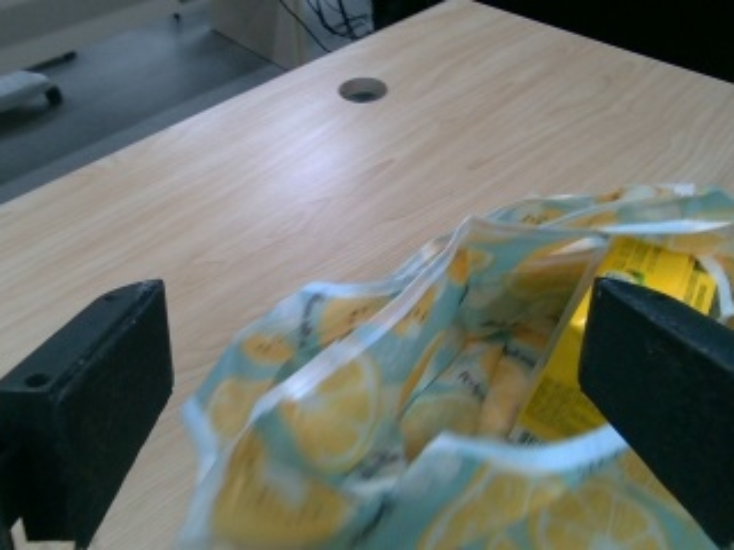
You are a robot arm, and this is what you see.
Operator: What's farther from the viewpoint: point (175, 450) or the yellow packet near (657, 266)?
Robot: Point (175, 450).
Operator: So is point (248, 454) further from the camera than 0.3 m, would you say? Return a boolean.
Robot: false
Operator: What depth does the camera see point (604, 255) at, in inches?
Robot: Somewhere near 8.5 in.
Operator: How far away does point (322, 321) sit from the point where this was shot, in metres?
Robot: Approximately 0.252 m.
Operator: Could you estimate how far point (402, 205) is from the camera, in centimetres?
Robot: Estimated at 38.9 cm.
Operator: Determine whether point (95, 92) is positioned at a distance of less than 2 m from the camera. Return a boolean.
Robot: true
